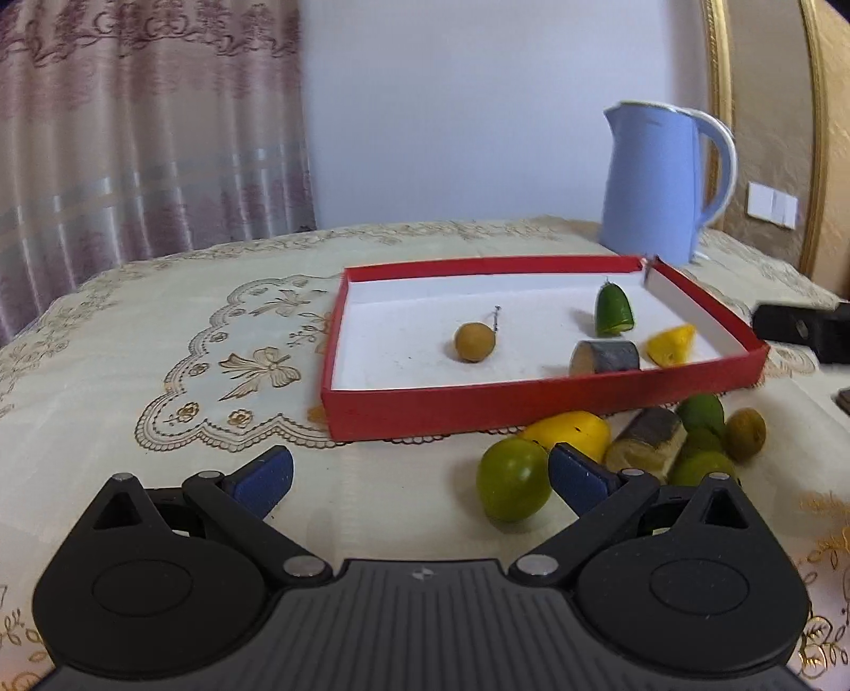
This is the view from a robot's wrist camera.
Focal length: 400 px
**With the camera held level facing north, which way from centre lies the embroidered cream cloth at [186, 345], east or west?**
west

**Suppose someone stood far beyond both objects, looking straight back toward the camera. Which would be farther from them, the blue kettle at [656, 183] or the green round fruit at [511, 479]?**
the green round fruit

**From the camera's view, which way should the blue kettle at [656, 183] be slid if it is meant to get closer to the green round fruit at [511, 479] sideways: left or right?**
left

**Would pulling the blue kettle at [656, 183] toward the brown round fruit at [474, 343] mean dragging it to the right in the image?**
no

